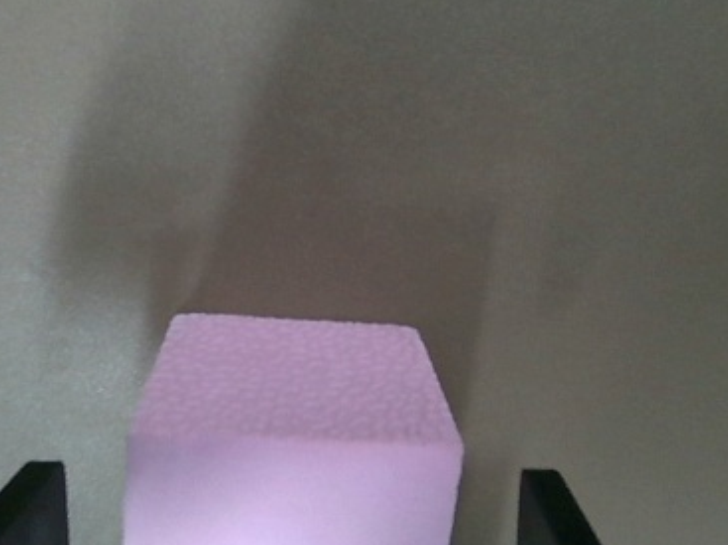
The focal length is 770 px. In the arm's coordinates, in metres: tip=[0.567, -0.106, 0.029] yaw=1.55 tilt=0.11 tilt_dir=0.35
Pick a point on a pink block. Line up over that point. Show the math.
Pink block: at (294, 488)
Spot straight below the gripper: (293, 508)
Error right in the image: about 0.002 m
Error up in the image: about 0.020 m
Image right, in the arm's axes = (cos(yaw), sin(yaw)) = (cos(1.55), sin(1.55)) = (0.021, 1.000)
Image up, in the arm's axes = (-sin(yaw), cos(yaw)) = (-1.000, 0.021)
Move = error right * image right + error up * image up = 0.002 * (0.021, 1.000) + 0.020 * (-1.000, 0.021) = (-0.020, 0.002) m
Target = tip + move = (0.567, -0.106) + (-0.020, 0.002) = (0.547, -0.104) m
Distance to move = sqrt((-0.020)^2 + 0.002^2) = 0.02010 m
Lined up before moving (within 0.02 m)? 0.02010 >= 0.02, so no
